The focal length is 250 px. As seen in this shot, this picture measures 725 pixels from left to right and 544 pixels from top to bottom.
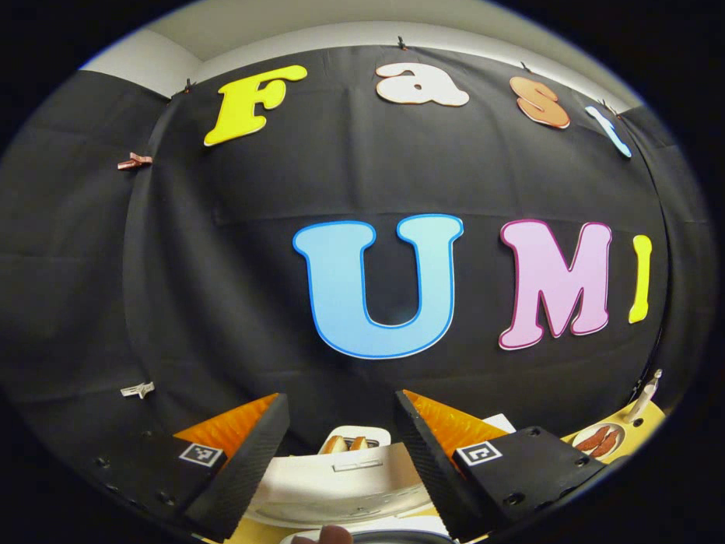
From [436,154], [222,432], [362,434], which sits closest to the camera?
[222,432]

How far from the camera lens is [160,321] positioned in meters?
0.464

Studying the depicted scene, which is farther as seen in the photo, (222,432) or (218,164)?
(218,164)

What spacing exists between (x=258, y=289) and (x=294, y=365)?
0.633 feet

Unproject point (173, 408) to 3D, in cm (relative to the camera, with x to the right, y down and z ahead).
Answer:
(-51.5, 43.4, 43.7)

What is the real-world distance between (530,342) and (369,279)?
386 millimetres

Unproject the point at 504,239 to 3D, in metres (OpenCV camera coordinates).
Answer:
(0.285, -0.075, 0.437)

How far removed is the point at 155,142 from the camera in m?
0.471

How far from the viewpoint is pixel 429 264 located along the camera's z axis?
44.9 centimetres

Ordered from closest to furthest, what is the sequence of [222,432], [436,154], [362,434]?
[222,432] < [362,434] < [436,154]

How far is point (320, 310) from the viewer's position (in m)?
0.458

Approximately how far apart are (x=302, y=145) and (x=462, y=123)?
371mm

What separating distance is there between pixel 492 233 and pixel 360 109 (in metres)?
0.419

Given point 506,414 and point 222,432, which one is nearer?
point 222,432

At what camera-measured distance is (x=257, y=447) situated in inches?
3.00

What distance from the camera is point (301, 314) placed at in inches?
18.26

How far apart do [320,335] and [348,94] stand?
24.99 inches

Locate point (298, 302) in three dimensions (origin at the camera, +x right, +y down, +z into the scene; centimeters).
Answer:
(-12.3, 6.6, 46.4)

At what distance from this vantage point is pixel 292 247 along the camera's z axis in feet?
1.518

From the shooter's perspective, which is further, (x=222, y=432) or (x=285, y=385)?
(x=285, y=385)

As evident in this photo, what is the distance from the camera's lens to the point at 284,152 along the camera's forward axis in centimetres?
46.5

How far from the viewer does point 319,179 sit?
0.462 metres

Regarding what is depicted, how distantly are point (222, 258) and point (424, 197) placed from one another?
0.440 meters
